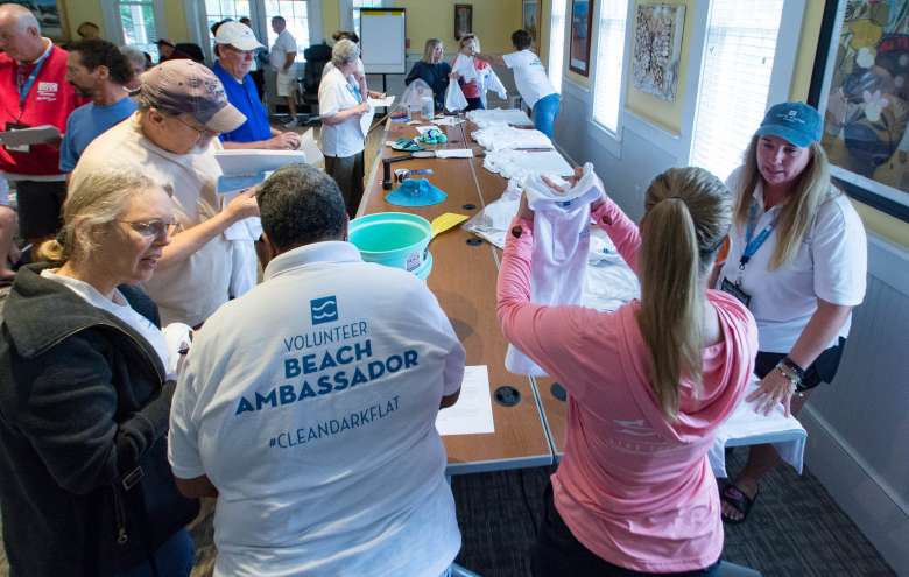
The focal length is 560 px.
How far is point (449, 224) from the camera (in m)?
2.619
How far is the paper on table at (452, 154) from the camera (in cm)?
384.4
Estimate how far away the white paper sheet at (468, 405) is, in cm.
143.7
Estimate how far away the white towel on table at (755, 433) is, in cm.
139.0
